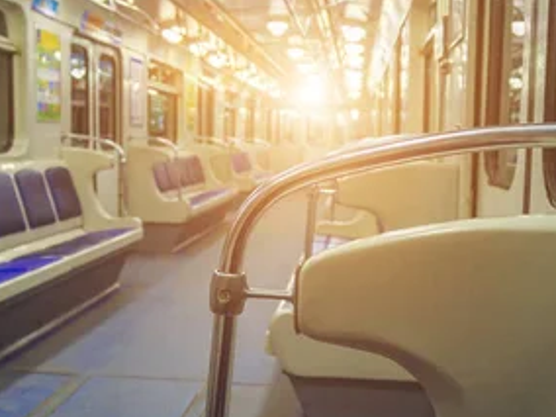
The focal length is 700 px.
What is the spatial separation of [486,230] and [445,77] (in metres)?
3.24

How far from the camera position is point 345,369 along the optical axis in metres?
2.48

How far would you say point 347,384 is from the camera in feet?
8.34

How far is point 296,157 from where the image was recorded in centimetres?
1671

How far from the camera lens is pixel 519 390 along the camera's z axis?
1.15 metres

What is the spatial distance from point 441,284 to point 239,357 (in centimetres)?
292

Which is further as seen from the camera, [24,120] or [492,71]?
[24,120]

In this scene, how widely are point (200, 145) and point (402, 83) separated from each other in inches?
165

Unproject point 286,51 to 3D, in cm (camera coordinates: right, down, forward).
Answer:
(17, -320, 1429)

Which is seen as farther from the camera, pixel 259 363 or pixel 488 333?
pixel 259 363

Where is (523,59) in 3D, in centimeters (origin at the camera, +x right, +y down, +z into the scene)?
(77, -47, 223)

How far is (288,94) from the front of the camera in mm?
22734

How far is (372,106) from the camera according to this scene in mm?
13886

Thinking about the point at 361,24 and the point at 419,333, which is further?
the point at 361,24

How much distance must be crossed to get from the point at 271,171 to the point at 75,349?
38.6 ft

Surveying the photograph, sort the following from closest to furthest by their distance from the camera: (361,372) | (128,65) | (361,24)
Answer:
1. (361,372)
2. (128,65)
3. (361,24)

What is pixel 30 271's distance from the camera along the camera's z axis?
3.86 meters

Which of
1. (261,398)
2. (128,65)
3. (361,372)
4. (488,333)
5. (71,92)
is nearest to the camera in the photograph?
(488,333)

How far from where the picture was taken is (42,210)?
506 cm

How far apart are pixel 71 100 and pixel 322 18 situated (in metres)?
4.62

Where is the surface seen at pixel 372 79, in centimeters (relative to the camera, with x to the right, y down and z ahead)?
(191, -261, 1421)

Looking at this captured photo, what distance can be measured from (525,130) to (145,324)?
3.87 meters

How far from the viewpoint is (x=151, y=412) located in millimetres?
3142
